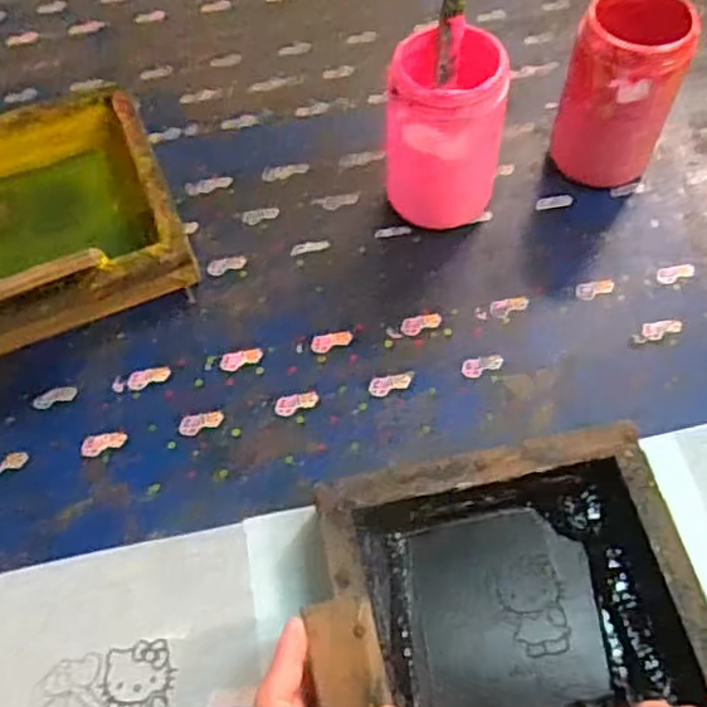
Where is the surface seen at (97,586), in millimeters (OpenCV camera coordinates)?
(-180, 164, 509)

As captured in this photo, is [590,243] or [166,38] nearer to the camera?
[590,243]

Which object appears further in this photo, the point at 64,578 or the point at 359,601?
the point at 64,578

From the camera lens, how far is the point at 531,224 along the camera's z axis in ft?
2.190

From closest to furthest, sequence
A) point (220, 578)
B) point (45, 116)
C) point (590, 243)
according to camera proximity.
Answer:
point (220, 578)
point (590, 243)
point (45, 116)

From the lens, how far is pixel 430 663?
47.5 centimetres

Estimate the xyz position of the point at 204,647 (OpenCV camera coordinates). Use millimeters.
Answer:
(-100, 196, 485)

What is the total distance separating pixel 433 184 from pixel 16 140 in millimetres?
413

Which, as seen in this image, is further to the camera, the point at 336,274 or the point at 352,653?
the point at 336,274

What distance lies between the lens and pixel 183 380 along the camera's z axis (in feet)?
1.954

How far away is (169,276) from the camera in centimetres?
62.2

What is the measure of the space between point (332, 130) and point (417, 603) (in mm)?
475

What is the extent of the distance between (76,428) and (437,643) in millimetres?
321

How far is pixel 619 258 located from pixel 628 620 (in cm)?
31.3

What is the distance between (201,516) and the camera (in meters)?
0.532

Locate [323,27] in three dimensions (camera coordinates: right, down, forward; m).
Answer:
(-0.034, -0.377, 0.838)

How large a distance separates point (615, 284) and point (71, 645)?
50.7 cm

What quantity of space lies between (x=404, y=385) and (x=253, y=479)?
0.461ft

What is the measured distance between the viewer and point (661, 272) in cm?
63.2

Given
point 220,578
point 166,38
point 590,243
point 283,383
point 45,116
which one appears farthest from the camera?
point 166,38

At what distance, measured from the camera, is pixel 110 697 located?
0.472 metres

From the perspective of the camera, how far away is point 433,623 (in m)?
0.489

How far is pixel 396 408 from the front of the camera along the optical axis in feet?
1.876
